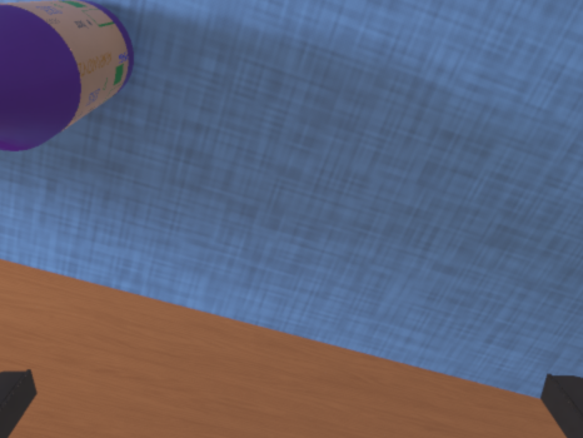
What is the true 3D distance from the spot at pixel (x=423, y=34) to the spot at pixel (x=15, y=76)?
24.3 cm
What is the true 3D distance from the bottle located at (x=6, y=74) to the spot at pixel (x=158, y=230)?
19.7 cm
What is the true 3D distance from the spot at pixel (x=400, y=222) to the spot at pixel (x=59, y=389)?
141.0 cm
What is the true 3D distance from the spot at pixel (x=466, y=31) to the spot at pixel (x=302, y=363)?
122.4 cm
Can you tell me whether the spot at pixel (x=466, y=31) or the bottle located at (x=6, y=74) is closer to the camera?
the bottle located at (x=6, y=74)
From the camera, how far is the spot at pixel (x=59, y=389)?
142.3 cm
